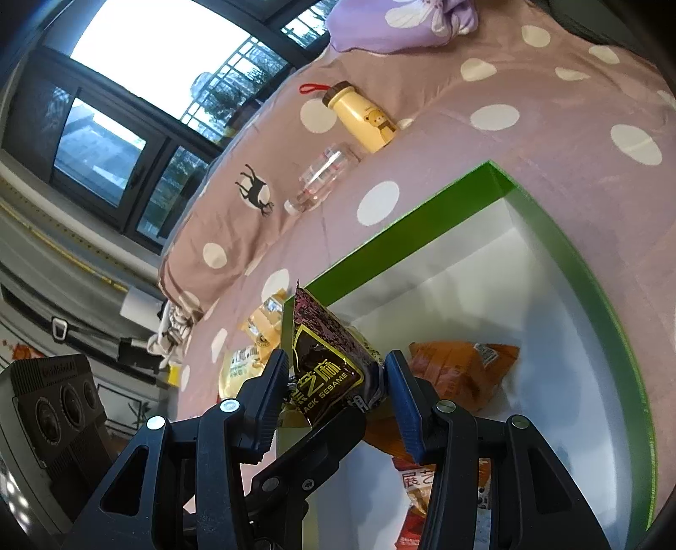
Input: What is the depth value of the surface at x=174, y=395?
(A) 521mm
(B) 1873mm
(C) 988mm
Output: (B)
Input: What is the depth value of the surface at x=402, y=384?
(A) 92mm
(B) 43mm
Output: (A)
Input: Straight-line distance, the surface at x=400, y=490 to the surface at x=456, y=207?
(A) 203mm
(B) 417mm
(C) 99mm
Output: (A)
